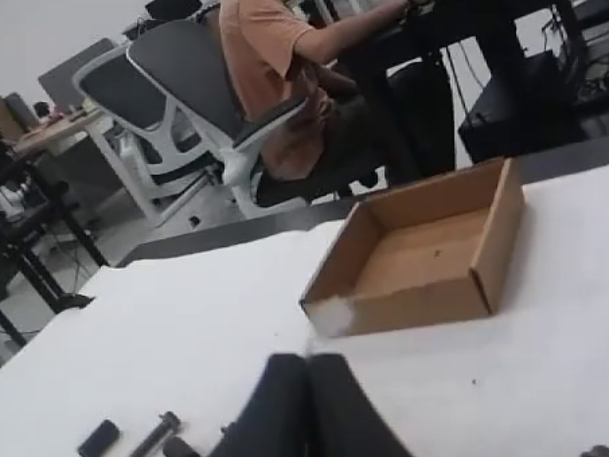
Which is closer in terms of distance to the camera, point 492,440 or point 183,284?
point 492,440

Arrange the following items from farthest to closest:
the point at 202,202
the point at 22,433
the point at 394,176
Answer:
the point at 202,202, the point at 394,176, the point at 22,433

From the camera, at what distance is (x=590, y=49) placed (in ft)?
8.96

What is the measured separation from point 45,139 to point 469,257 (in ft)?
12.20

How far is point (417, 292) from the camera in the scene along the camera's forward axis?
476mm

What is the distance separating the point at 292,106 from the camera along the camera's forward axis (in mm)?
1702

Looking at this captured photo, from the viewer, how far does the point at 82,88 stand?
280.4 centimetres

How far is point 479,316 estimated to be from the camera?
0.47 m

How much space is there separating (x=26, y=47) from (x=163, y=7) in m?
1.36

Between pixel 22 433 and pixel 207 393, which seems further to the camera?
pixel 22 433

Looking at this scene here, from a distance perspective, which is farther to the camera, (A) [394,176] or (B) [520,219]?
(A) [394,176]

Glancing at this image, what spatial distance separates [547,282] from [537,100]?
1560 millimetres

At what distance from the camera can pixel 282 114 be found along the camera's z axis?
5.636 feet

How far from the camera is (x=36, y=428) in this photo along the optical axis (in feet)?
2.20

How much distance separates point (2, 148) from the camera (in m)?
2.22

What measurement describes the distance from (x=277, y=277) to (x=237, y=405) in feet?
0.61

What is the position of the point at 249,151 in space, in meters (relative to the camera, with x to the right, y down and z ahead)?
(-0.155, -0.217, 1.846)

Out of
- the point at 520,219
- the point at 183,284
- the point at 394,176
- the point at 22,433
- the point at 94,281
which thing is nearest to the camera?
the point at 520,219

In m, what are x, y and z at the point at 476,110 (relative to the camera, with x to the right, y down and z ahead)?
(0.481, -0.329, 1.841)

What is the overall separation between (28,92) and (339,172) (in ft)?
11.83

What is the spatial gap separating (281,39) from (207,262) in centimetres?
96.3

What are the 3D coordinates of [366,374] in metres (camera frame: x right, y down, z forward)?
(0.044, 0.105, 0.474)

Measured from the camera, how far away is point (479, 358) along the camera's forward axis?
0.43 meters
